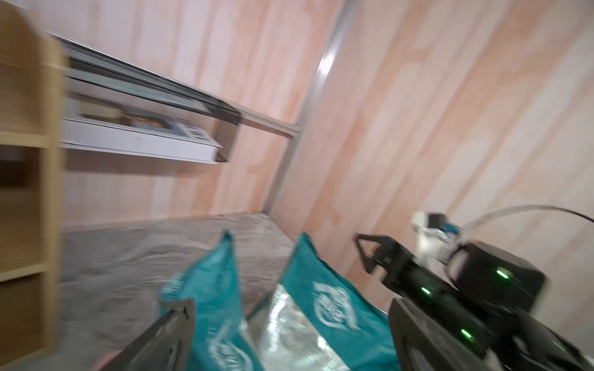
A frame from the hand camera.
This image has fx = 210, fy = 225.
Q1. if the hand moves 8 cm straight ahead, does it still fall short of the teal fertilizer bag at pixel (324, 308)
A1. yep

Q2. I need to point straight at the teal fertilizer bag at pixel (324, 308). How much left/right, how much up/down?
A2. About 4.8 cm to the right and 19.5 cm down.

